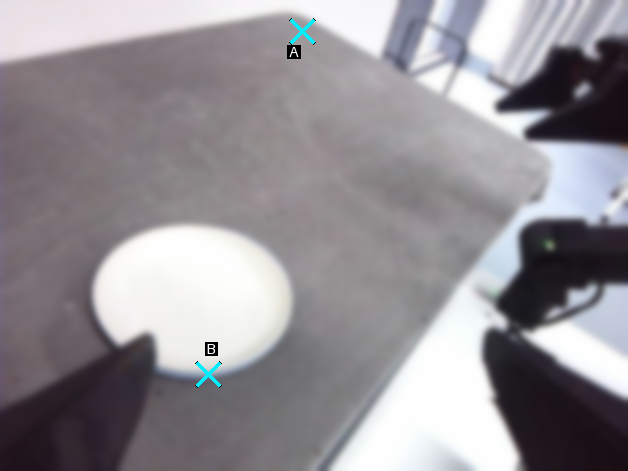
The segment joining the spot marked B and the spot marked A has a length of 961 mm.
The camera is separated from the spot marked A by 1141 mm.
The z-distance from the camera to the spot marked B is 443 mm.
